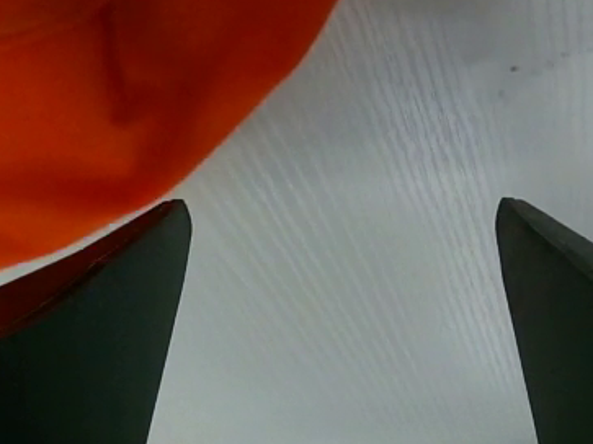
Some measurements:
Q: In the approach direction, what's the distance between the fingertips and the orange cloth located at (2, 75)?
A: The forward distance from the fingertips along the gripper's axis to the orange cloth located at (2, 75) is 3.1cm.
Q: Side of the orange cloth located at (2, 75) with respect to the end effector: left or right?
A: From the hand's current position, the orange cloth located at (2, 75) is to the left.
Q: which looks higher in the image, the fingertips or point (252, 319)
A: In the image, the fingertips appear higher than point (252, 319).
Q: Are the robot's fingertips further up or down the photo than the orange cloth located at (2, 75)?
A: The robot's fingertips are further down in the photo.
